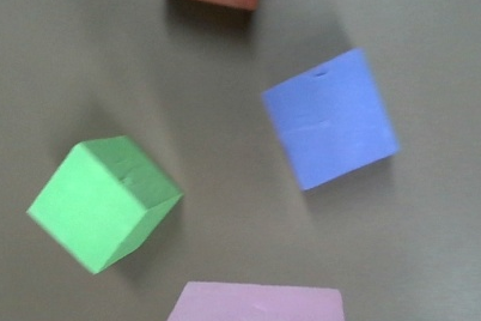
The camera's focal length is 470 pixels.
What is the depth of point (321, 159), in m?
0.26
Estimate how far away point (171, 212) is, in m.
0.34
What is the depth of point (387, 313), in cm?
33.6
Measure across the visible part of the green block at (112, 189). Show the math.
Physical size ≈ 8.4 cm
Opposite edges: (61, 245), (146, 154)
Apparent size = √((146 - 61)² + (245 - 154)²) = 125 px
